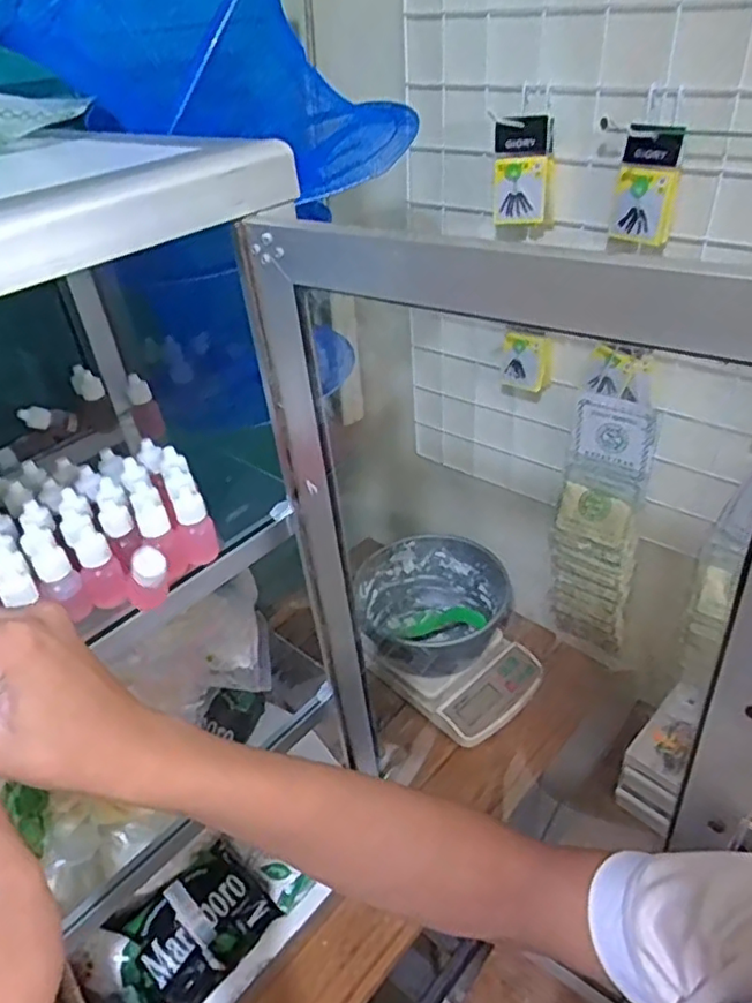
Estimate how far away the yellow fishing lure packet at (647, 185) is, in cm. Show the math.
Edges: (657, 126), (636, 244)
True span ≈ 10.7 cm
Span in pixels = √((657 − 636)² + (244 − 126)²) = 120 px
Focal length ≈ 690 px
Distance from the camera = focal length × true span ÷ span in pixels = 690 × 10.7 ÷ 120 = 61.5 cm
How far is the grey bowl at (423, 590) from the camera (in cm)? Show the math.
Edges: (354, 604), (512, 604)
True span ≈ 20.8 cm
Span in pixels = 512 − 354 = 158 px
Distance from the camera = focal length × true span ÷ span in pixels = 690 × 20.8 ÷ 158 = 90.8 cm
